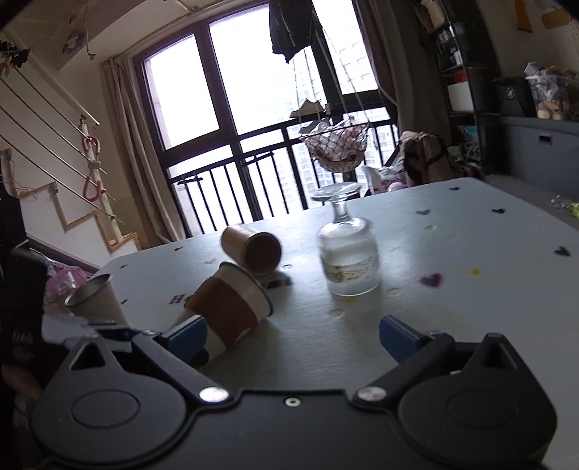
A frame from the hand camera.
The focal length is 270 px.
Query: How far away from the viewer does the spot at pixel (179,265) sit? In mm, please. A rough figure will do.
Result: 585
Query: Tell me if the spot at pixel (177,207) is farther away than the spot at pixel (506,280).
Result: Yes.
Query: What's the distance to the spot at pixel (461,194) from the camera position? In mm, please. A rough figure will do.
Result: 526
Query: 100 mm: is the spot at pixel (350,227) farther than that from the camera?
Result: Yes.
